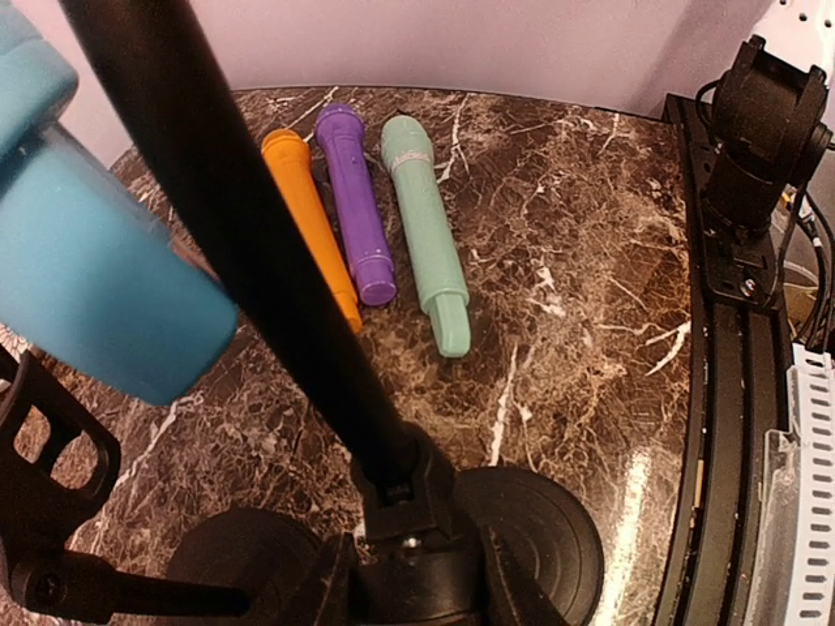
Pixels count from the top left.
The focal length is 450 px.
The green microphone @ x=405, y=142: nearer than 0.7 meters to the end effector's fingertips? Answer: Yes.
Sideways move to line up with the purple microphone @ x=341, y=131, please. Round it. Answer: About 6 centimeters left.
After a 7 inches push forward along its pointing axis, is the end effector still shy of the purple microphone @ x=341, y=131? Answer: Yes.
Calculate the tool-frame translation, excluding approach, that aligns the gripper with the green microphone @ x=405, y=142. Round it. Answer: Move the gripper 1 centimeter left and 7 centimeters up.
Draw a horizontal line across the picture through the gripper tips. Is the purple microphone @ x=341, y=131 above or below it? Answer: The purple microphone @ x=341, y=131 appears above the gripper tips in the picture.
